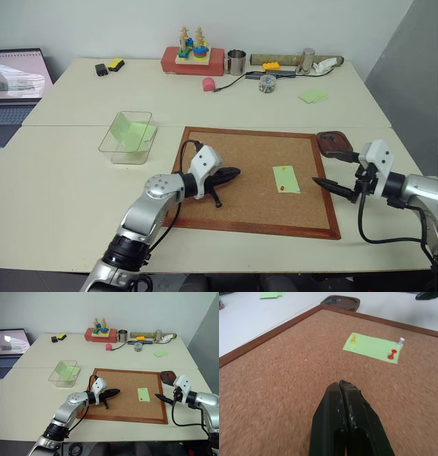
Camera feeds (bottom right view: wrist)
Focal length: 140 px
How far from the point at (415, 346) is the point at (435, 368)?
Options: 0.072 m | 0.046 m
Answer: 0.046 m
Depth estimate for the point at (415, 346), please.
Options: 0.081 m | 0.052 m | 0.126 m | 0.198 m
Answer: 0.198 m
Need depth of the point at (228, 443) from the camera.
Options: 0.104 m | 0.220 m | 0.466 m
Answer: 0.104 m
Depth estimate for the point at (257, 331), please.
Options: 0.071 m | 0.037 m | 0.136 m | 0.259 m
Answer: 0.259 m
Please report the distance between the lens and the point at (435, 368).
Options: 0.323 m | 0.623 m | 0.167 m | 0.086 m
Answer: 0.167 m
Estimate the distance from the camera to the point at (287, 315).
Options: 1.236 m | 0.785 m | 0.499 m | 0.317 m
Answer: 0.317 m
distance camera the point at (233, 378)
Options: 0.283 m | 0.152 m
Answer: 0.152 m
